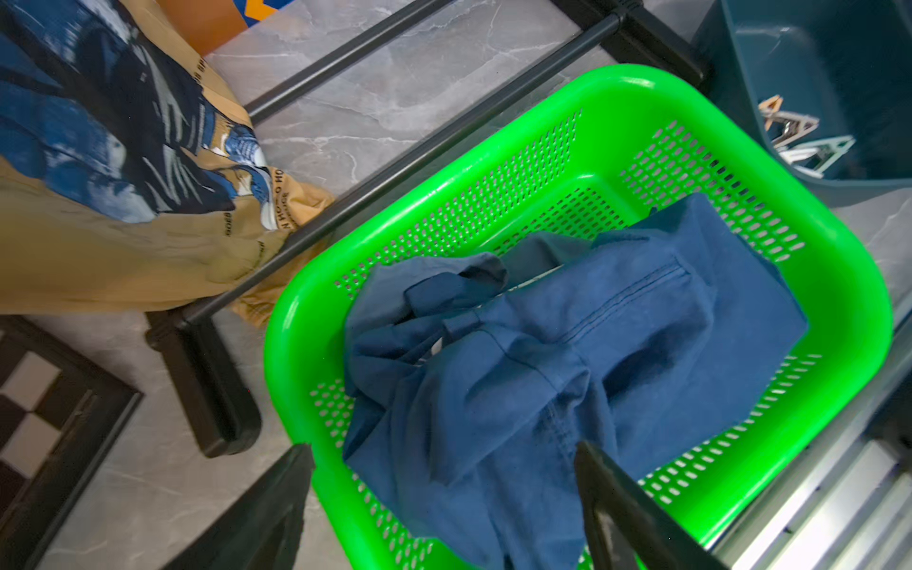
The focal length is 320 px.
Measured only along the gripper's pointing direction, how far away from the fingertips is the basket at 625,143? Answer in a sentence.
The forward distance from the fingertips along the gripper's axis to the basket at 625,143 is 257 millimetres.
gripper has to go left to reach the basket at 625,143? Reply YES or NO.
NO
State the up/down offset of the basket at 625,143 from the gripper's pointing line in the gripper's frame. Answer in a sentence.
In the eye-in-hand camera, the up/down gap between the gripper's aim and the basket at 625,143 is 60 millimetres up.
